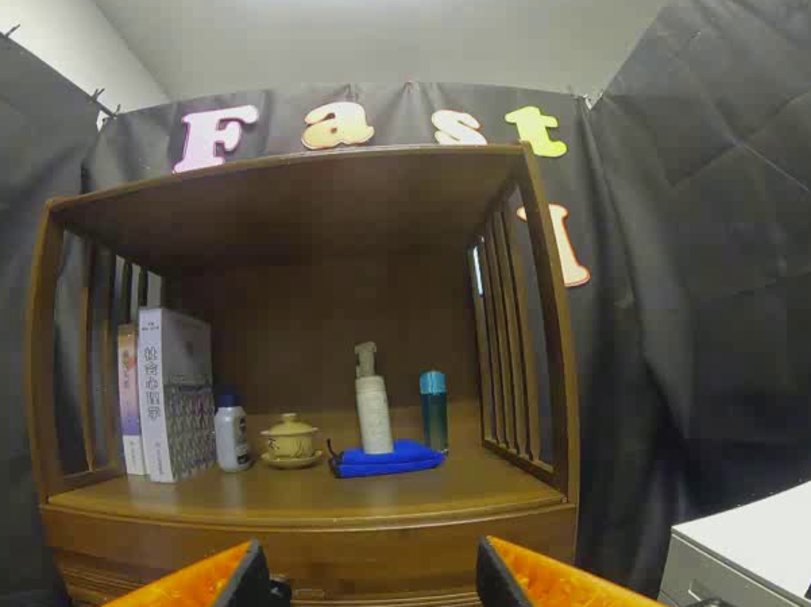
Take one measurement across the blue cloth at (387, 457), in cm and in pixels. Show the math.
Real span ≈ 12.9 cm
Opposite edges: (332, 464), (435, 451)
Apparent span = √((435 − 332)² + (464 − 451)²) = 104 px
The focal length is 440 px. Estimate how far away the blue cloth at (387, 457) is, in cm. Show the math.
Distance = focal length × real span / apparent span = 440 × 12.9 / 104 = 54.6 cm
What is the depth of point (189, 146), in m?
1.266
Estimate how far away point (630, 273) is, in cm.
108.4
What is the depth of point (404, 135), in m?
1.276
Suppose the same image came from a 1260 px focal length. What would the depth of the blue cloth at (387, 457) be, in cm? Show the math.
Distance = focal length × real span / apparent span = 1260 × 12.9 / 104 = 156.3 cm
